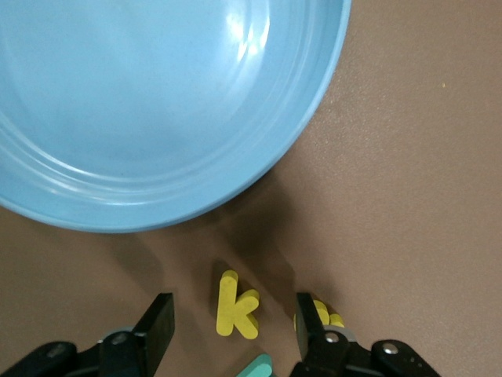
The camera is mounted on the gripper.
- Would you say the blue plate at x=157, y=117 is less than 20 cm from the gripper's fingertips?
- yes
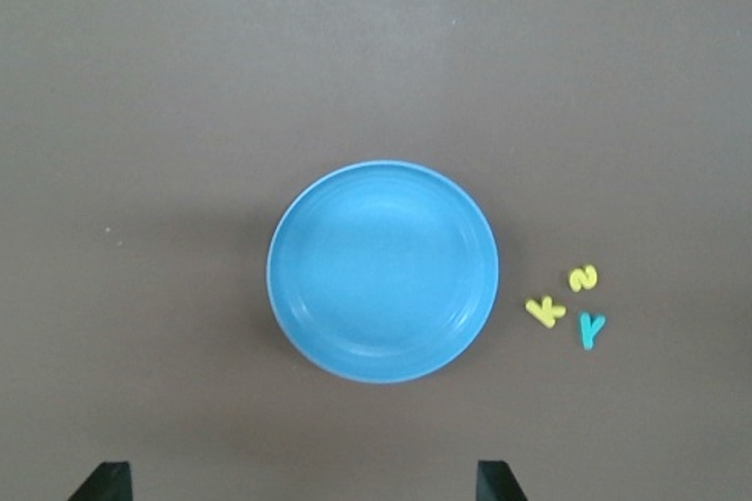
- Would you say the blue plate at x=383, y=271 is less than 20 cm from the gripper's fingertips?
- no
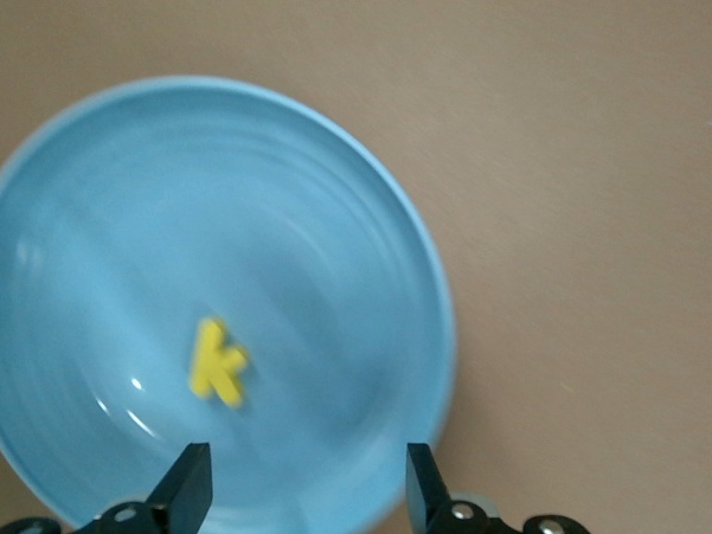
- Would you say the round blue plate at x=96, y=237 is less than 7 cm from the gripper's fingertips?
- no
